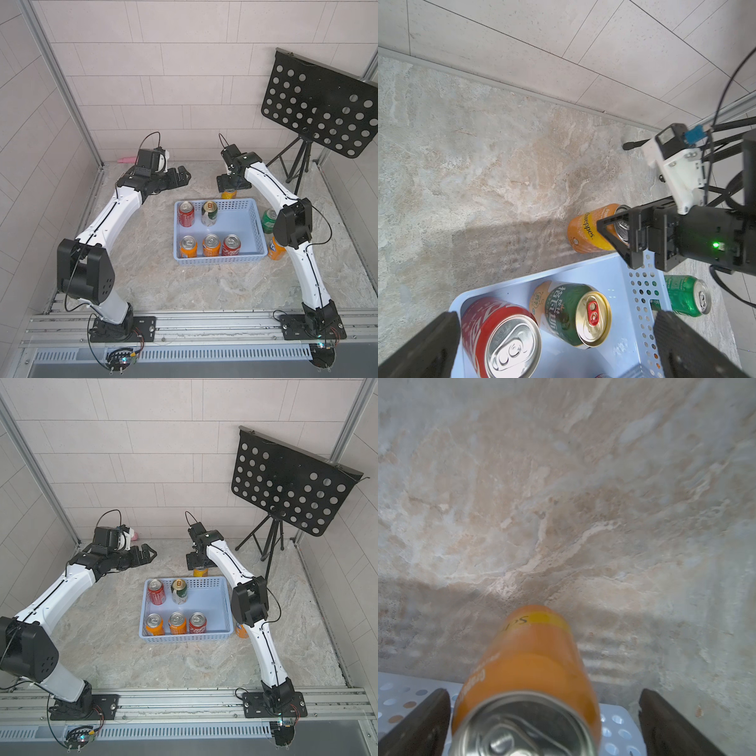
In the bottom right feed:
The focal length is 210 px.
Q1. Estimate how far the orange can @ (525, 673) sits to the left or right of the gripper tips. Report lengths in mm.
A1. left: 8 millimeters

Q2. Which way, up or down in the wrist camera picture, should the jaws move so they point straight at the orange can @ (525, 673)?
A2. up

